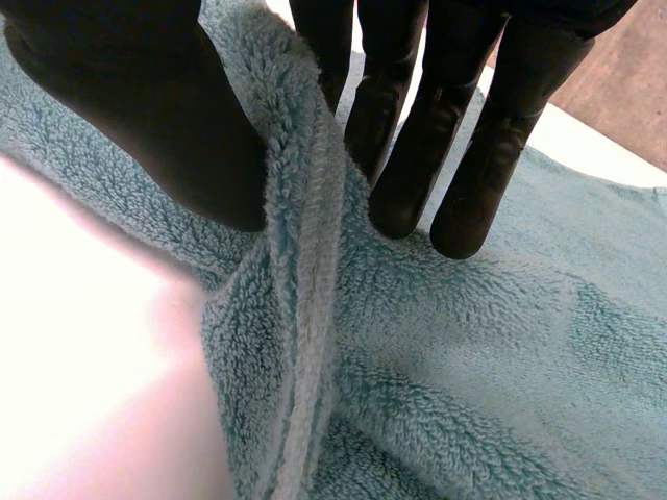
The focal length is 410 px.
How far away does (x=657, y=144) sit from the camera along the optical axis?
548mm

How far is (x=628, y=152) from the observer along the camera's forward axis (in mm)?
565

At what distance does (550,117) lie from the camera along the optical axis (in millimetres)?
573

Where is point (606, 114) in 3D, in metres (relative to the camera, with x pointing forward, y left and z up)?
(0.581, -0.395, 0.190)

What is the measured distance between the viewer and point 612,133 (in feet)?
1.908

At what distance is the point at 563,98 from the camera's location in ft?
2.014

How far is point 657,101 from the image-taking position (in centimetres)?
53.8

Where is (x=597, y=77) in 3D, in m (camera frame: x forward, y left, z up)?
(0.578, -0.381, 0.241)

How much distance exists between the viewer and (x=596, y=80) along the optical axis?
0.580 metres

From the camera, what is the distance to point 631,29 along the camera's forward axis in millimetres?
539

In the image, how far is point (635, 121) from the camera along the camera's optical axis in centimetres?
55.9

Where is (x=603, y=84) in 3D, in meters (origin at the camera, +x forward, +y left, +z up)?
(0.574, -0.387, 0.229)
